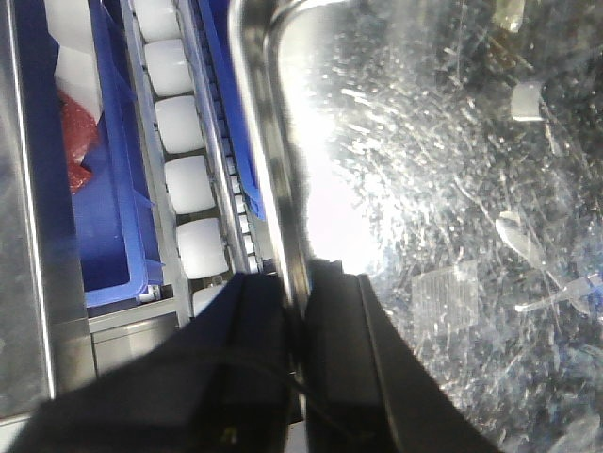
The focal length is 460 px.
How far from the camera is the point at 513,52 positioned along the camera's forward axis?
0.528ft

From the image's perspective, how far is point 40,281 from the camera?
8.12 inches

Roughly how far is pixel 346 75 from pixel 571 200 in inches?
3.78

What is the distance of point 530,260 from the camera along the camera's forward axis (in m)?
0.167

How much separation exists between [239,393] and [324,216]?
0.083m

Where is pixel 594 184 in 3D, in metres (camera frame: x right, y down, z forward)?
(0.112, -0.008, 0.173)

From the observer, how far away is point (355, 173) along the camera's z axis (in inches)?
6.04

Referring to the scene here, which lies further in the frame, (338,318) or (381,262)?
(381,262)

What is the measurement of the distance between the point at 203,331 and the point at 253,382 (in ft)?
0.056

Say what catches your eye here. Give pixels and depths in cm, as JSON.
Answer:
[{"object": "blue bin", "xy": [108, 209], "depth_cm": 66.0}, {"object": "tray", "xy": [265, 142], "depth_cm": 13.4}]

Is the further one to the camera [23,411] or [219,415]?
[23,411]

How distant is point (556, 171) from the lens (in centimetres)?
16.9

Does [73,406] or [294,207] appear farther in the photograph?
[294,207]

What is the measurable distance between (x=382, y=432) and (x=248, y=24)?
0.374 ft

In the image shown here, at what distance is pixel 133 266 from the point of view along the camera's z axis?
536 millimetres

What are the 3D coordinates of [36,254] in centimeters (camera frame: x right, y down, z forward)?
(-11.3, 2.2, 20.9)

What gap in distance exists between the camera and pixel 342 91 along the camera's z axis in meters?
0.151

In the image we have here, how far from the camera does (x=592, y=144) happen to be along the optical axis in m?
0.173
